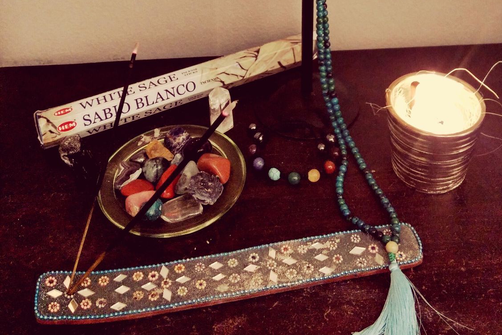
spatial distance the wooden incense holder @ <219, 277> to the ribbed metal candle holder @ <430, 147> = 16.5 centimetres
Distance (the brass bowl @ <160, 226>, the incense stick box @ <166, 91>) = 12.4 centimetres
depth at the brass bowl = 41.7 centimetres
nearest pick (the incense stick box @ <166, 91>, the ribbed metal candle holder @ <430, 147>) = The ribbed metal candle holder
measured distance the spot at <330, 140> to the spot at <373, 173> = 4.1 centimetres
